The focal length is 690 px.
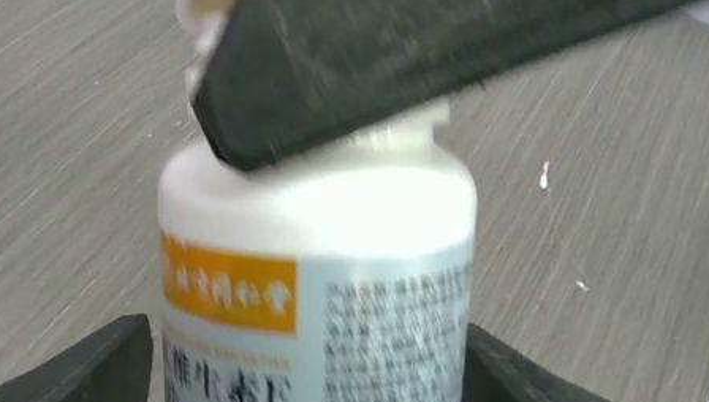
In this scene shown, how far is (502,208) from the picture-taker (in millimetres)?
472

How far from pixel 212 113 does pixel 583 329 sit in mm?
389

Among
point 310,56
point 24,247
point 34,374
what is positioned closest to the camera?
point 310,56

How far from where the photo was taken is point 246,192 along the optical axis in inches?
3.42

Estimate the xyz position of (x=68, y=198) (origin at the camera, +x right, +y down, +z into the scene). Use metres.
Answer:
(-0.170, -0.001, 0.397)

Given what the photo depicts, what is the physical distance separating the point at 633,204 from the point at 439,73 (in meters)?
0.46

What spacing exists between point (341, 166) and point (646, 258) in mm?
436

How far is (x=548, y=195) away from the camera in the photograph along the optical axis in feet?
1.60

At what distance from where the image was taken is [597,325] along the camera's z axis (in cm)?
43.0

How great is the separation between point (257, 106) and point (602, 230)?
440 mm

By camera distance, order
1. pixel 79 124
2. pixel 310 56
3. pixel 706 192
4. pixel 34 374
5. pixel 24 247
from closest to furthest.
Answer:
pixel 310 56 < pixel 34 374 < pixel 24 247 < pixel 79 124 < pixel 706 192

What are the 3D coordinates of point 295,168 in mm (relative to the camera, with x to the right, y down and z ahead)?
(-8, -4, 87)

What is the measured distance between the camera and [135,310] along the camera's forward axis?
1.195 feet

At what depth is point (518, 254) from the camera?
45.1 centimetres

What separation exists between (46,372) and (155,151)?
342 millimetres

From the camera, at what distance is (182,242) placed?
0.09 m

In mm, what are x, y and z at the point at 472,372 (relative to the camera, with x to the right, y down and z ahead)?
(22, 33, 130)

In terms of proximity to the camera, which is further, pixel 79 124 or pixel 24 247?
pixel 79 124

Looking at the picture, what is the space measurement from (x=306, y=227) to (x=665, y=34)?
643mm

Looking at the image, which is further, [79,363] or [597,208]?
[597,208]

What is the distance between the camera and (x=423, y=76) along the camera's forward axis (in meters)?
0.08

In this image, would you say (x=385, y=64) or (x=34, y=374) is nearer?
(x=385, y=64)

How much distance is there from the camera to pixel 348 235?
8.6 cm
